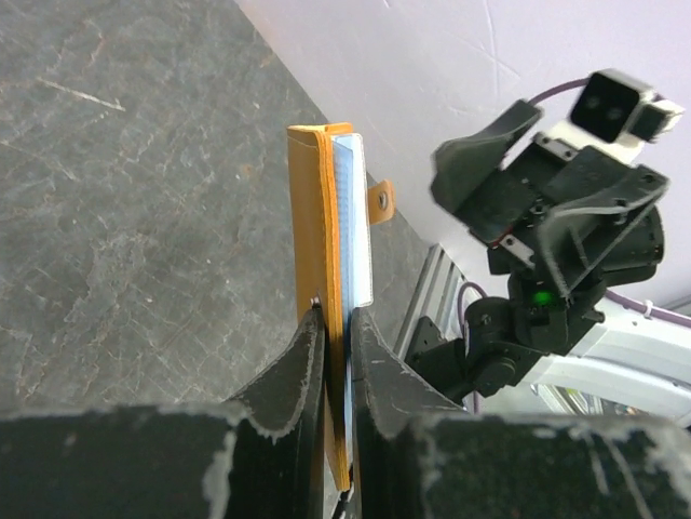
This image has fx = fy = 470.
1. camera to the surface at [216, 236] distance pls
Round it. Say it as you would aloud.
Forty-three centimetres
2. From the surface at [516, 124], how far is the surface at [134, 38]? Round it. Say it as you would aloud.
Thirty-nine centimetres
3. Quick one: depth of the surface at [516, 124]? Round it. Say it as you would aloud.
Thirty-three centimetres
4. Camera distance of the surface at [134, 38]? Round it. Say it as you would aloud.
Forty-seven centimetres
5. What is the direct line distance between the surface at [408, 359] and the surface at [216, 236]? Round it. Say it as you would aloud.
Twenty-seven centimetres
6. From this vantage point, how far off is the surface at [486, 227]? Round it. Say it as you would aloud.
Thirty-three centimetres
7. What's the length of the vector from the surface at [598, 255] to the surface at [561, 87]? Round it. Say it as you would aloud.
Forty-three centimetres
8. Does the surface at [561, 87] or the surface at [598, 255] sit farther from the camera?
The surface at [561, 87]
